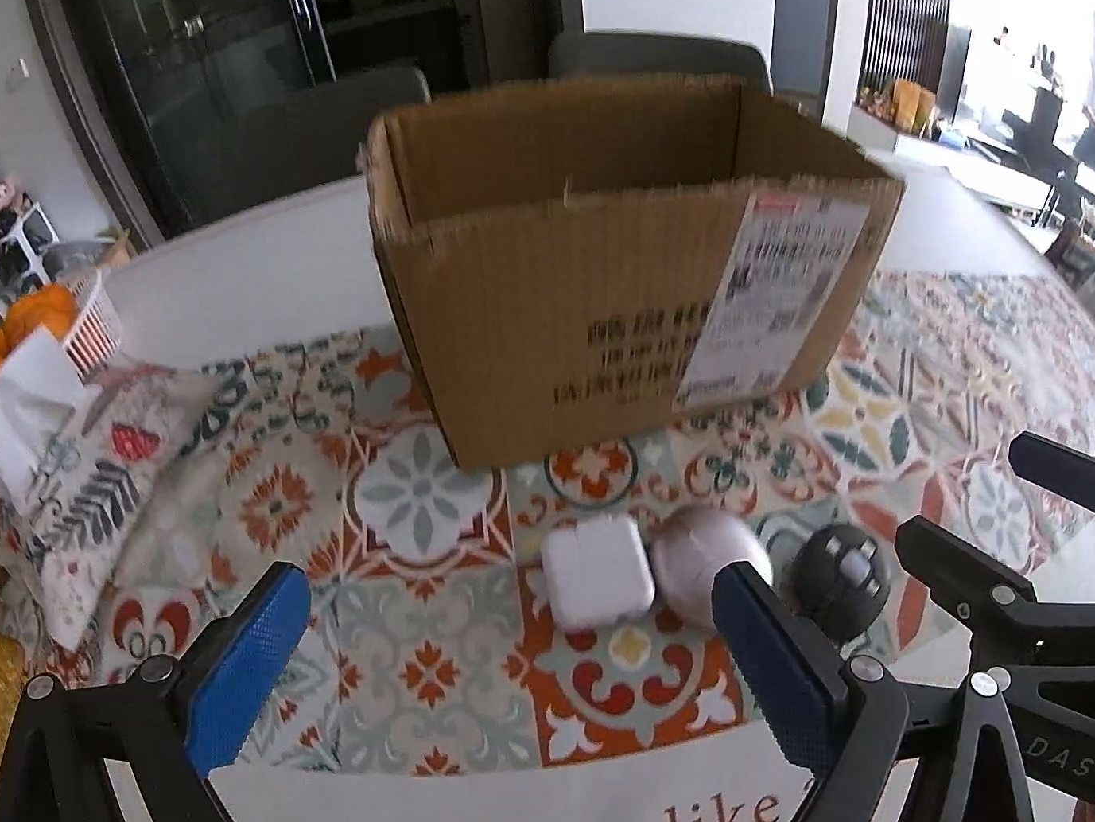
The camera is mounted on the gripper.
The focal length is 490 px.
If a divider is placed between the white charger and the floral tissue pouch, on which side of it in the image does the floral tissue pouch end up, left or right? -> left
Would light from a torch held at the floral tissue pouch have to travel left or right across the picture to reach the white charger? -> right
